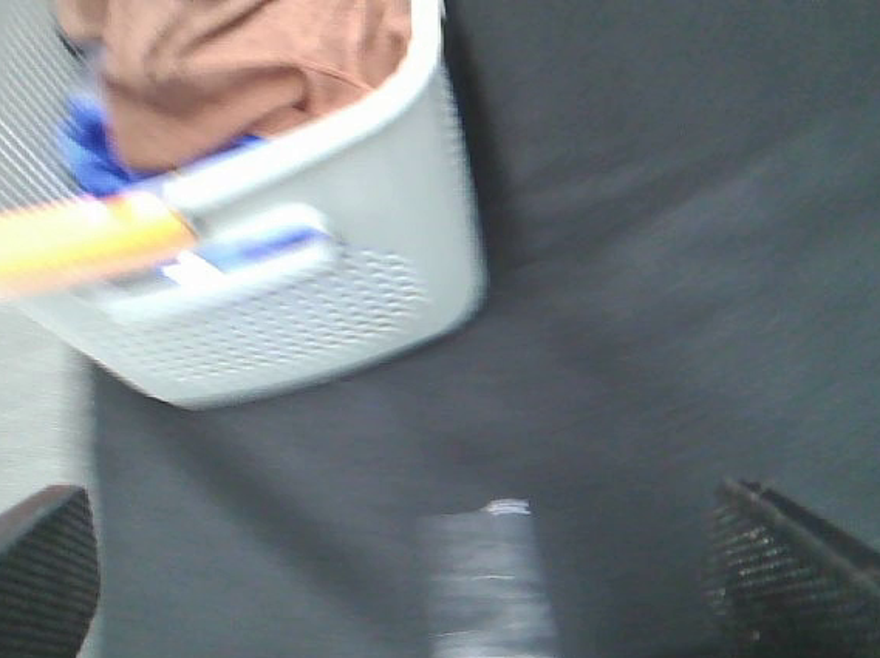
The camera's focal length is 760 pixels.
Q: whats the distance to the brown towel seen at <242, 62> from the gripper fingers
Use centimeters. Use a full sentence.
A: The distance from the fingertips to the brown towel seen at <242, 62> is 38.1 cm.
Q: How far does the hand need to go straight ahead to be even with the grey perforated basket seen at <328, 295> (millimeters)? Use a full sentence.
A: The forward distance from the fingertips along the approach axis to the grey perforated basket seen at <328, 295> is 261 mm.
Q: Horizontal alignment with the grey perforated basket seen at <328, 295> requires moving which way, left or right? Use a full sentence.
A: With respect to the fingers, the grey perforated basket seen at <328, 295> is located on the left.
